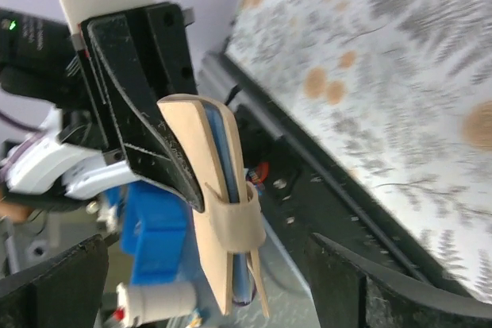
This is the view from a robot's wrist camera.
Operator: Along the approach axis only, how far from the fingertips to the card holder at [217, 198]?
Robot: About 10 mm.
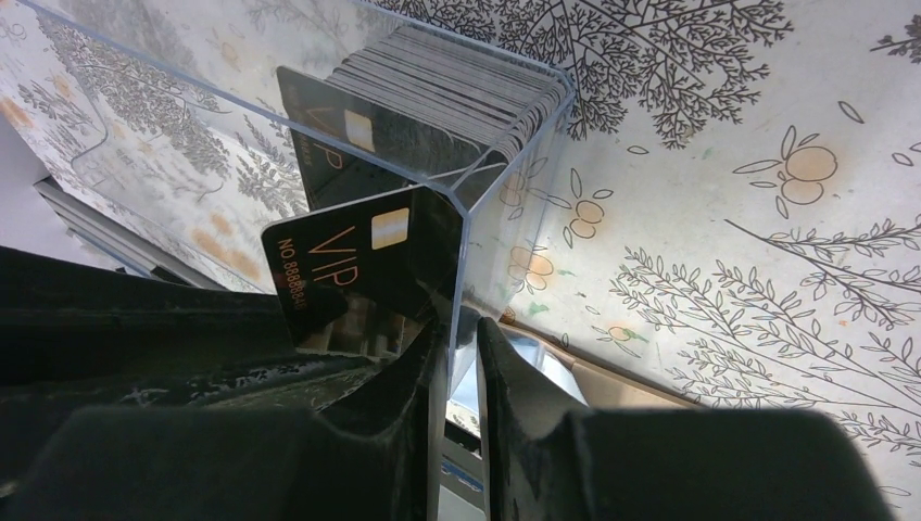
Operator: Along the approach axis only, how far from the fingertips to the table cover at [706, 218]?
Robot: About 16 mm.
